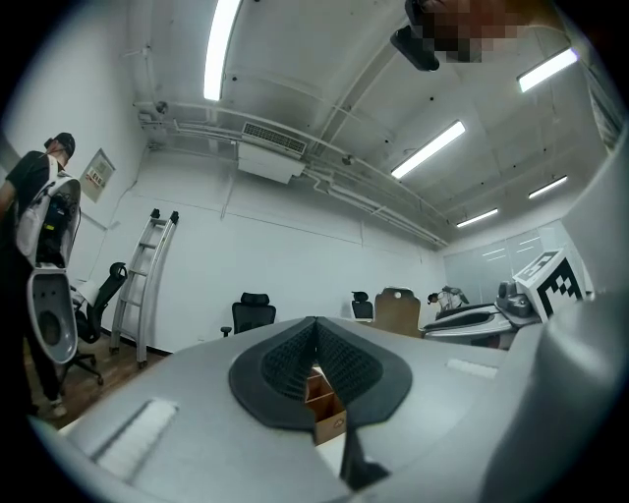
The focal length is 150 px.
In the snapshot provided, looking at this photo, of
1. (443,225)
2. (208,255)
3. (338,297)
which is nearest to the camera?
(208,255)

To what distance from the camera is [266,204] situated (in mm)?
7589

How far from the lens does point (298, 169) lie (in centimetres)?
674.8

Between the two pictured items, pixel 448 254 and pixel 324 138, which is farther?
pixel 448 254

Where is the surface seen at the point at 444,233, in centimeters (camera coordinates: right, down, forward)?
(1461.6, -183.5, 1432.6)

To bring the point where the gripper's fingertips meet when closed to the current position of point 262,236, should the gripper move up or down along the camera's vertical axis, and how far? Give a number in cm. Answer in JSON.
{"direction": "up", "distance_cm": 68.5}

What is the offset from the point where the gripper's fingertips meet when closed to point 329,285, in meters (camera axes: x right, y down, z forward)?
(0.538, 1.947, 7.844)

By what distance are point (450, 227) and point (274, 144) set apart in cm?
1884.7

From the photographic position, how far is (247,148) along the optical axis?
18.130 ft

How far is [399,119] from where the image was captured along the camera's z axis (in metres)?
5.620

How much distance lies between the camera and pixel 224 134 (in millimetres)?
5420

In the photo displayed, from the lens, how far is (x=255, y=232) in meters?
6.907

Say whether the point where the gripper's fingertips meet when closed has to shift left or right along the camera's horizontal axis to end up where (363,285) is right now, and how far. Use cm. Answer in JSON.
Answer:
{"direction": "right", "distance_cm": 272.1}

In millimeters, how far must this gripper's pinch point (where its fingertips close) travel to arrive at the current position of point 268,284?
7046

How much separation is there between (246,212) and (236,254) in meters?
2.236

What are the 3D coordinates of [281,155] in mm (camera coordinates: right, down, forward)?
(-1758, -4304, 6059)

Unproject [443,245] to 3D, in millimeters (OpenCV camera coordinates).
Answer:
(13914, -432, 13838)

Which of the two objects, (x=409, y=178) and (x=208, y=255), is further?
(x=409, y=178)

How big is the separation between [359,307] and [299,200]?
686.8cm

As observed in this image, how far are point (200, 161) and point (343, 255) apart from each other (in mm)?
10187

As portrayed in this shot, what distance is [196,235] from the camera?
5.597 meters

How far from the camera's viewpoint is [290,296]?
6.852 m

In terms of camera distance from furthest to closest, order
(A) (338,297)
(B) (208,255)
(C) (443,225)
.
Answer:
(C) (443,225) → (A) (338,297) → (B) (208,255)

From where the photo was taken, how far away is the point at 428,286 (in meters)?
12.766

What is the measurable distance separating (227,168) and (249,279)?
20.867ft

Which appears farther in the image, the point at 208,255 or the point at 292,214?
the point at 292,214

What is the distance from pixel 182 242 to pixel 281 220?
4946 millimetres
